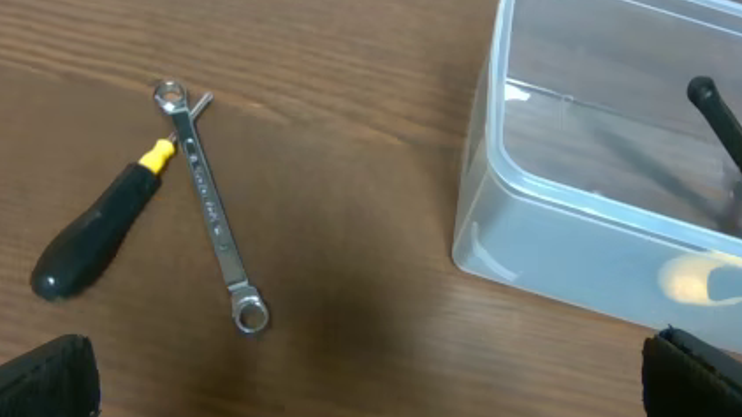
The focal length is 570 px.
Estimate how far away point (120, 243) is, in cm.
28.6
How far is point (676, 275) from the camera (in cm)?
25.9
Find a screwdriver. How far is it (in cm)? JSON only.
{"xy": [78, 256], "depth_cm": 26.3}
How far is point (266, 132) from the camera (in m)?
0.352
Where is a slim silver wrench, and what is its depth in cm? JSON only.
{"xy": [250, 310], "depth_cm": 27.4}
